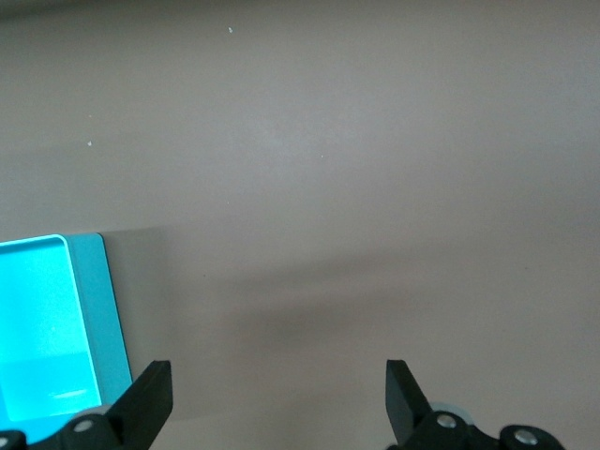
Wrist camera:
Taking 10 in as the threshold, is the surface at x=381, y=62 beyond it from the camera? Yes
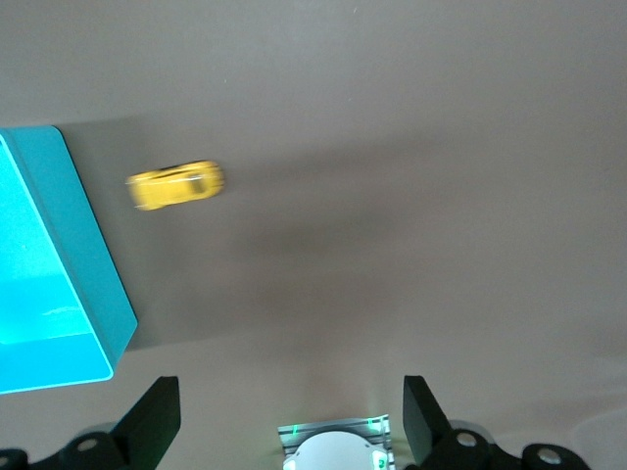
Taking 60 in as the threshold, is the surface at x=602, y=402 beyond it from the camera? No
